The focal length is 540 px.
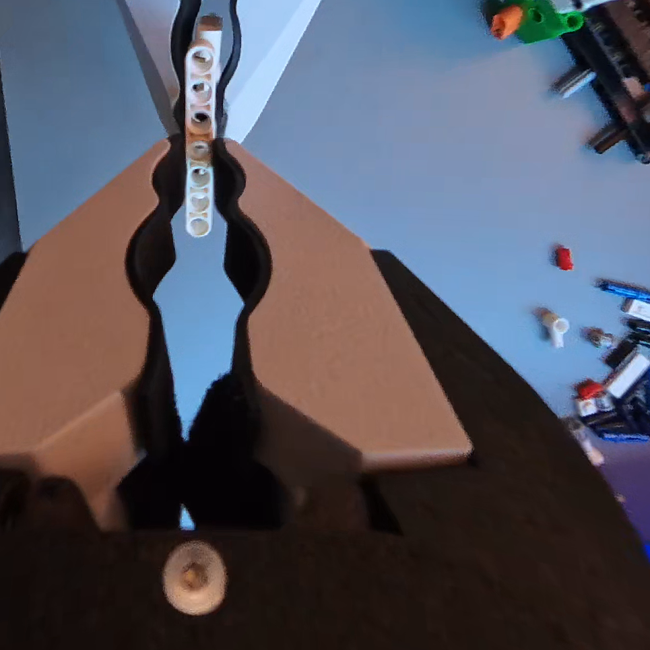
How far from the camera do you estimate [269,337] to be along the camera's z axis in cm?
8.1

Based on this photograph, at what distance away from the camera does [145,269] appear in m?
0.09

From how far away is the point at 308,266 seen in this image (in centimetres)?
9.4

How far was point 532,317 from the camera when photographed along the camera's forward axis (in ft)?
0.98

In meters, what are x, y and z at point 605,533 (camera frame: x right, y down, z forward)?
(0.027, 0.020, 0.070)

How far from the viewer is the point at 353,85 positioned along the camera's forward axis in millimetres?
235

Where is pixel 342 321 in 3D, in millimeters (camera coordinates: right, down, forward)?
(2, -1, 86)

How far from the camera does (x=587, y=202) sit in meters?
0.28

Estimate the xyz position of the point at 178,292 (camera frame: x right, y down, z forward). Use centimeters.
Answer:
(-6.9, -1.5, 24.7)

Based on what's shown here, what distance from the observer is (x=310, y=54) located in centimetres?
22.5

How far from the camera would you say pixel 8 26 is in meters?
0.18

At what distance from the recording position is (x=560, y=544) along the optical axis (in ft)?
0.23
